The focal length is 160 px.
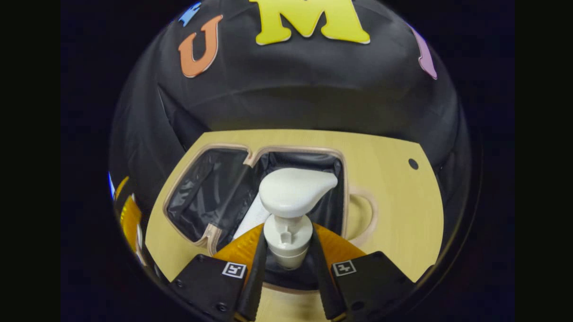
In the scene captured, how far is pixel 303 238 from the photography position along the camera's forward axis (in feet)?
0.370

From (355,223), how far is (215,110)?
0.648 metres

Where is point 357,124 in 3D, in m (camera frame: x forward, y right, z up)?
(0.557, 0.277, 0.169)

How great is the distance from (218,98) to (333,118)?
450 mm

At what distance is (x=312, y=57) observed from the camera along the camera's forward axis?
397mm

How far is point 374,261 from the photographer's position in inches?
2.38

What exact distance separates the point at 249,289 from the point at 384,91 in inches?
25.00

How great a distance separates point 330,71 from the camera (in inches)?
16.86

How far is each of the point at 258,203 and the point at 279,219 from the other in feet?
0.775

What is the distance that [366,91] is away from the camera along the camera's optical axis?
0.448 metres

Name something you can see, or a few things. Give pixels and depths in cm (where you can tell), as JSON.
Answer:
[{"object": "white tube", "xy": [252, 219]}, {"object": "open suitcase", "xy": [347, 197]}, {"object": "pump bottle", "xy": [287, 212], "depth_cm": 8.6}]

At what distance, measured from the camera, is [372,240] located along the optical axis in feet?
0.823

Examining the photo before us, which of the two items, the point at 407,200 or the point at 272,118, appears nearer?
the point at 407,200

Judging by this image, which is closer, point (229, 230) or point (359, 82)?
point (229, 230)

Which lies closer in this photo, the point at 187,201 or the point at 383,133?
the point at 187,201

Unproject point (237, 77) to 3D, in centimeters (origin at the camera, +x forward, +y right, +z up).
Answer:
(45.4, -16.8, 33.6)

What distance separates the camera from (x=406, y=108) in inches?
17.20

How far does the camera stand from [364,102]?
0.483 metres
